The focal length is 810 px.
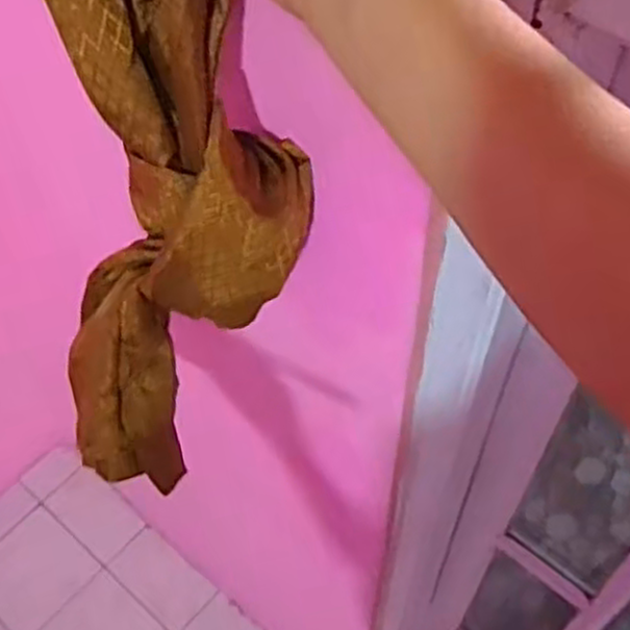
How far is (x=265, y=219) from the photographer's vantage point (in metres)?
0.572

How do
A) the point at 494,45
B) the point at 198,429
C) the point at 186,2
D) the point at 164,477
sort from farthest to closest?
the point at 198,429 > the point at 164,477 > the point at 186,2 > the point at 494,45

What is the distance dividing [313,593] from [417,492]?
1395 mm

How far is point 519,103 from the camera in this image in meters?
0.305

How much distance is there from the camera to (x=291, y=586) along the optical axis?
7.403 ft

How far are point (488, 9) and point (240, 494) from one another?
2123 millimetres

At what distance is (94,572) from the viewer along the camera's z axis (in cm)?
233.6

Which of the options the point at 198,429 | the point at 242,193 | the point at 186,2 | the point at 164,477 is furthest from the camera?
the point at 198,429

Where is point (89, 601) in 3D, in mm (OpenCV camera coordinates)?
(-665, 841, 2299)

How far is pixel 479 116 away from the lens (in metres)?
0.311

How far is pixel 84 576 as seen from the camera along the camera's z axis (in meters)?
2.327

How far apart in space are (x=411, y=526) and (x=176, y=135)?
0.697 metres

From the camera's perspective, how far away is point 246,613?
2.280m

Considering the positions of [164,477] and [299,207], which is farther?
[164,477]

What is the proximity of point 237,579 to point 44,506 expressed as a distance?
2.149 ft

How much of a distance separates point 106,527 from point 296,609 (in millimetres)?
622

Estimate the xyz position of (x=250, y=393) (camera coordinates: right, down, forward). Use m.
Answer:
(-0.083, 0.100, 1.016)

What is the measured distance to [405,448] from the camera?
2.810 ft

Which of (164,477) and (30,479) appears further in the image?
(30,479)

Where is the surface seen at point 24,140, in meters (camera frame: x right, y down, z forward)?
(-0.816, -0.487, 2.241)

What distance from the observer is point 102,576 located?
2.334 meters

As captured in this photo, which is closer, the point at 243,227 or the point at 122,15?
the point at 122,15

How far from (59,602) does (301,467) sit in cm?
152.9
